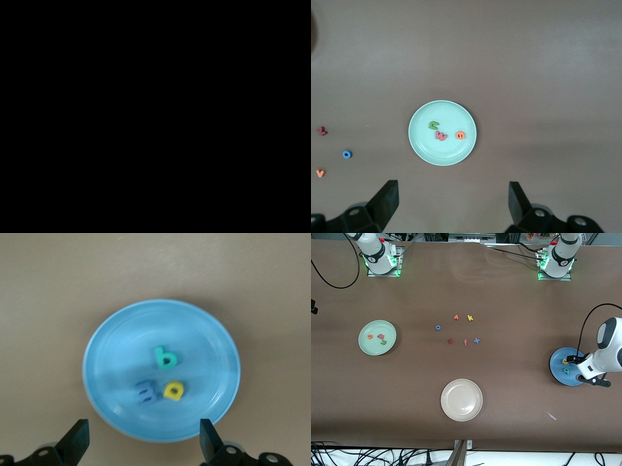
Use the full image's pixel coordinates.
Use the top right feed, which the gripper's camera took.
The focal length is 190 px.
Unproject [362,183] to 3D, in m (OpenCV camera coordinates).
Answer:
(-0.346, 0.220, 0.612)

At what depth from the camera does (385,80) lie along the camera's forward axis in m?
0.547

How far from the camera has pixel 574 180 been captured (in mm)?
595

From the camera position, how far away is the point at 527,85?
21.33 inches

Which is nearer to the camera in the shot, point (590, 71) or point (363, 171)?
point (590, 71)

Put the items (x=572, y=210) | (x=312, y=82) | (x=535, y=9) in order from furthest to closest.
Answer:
(x=572, y=210)
(x=312, y=82)
(x=535, y=9)

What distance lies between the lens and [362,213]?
106 mm

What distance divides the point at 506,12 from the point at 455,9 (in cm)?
13.9

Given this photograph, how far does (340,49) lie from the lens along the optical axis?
532mm

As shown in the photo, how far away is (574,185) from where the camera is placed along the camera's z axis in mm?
597

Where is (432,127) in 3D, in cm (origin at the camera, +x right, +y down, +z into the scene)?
(-10.5, 3.0, 56.4)

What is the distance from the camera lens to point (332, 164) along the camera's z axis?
0.600 m

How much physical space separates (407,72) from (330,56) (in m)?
0.223

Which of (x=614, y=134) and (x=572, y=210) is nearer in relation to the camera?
(x=614, y=134)

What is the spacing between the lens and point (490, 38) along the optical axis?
0.519 meters

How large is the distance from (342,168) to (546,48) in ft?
2.382

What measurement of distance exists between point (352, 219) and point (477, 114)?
474 mm
